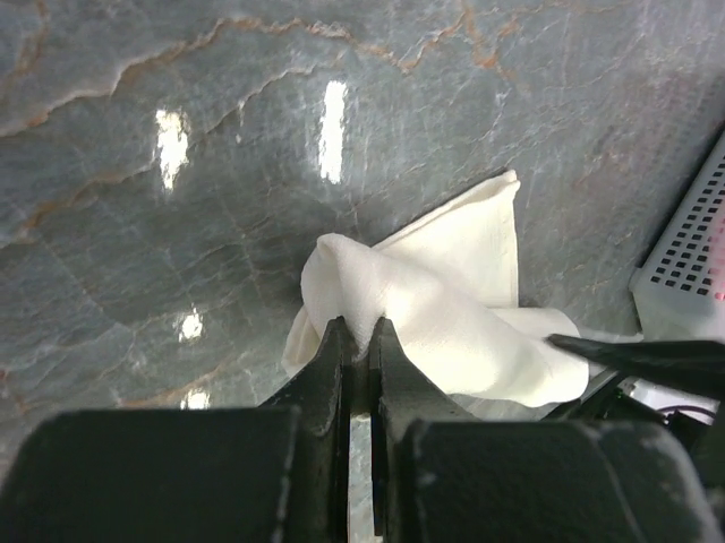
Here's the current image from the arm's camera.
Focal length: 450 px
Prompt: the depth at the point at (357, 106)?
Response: 6.1 inches

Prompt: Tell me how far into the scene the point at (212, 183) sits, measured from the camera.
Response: 5.2 inches

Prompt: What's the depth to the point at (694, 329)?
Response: 15.8 inches

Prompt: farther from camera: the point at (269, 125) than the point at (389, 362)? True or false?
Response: true

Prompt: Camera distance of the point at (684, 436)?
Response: 18.6 inches

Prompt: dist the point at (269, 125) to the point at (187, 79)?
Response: 1.1 inches

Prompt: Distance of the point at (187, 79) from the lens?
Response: 4.6 inches

